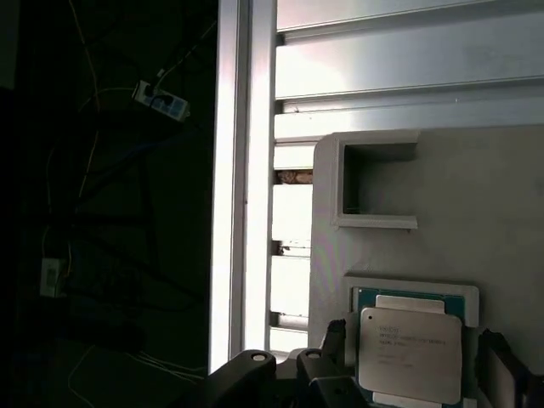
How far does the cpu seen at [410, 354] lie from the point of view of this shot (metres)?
approx. 0.140 m
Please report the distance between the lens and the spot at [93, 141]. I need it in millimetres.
approx. 1127 mm
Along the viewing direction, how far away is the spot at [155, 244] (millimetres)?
approx. 1023 mm
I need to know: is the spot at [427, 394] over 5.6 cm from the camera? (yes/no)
yes
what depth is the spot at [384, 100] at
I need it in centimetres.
approx. 15.5 cm
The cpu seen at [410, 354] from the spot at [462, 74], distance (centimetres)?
approx. 12.1 cm
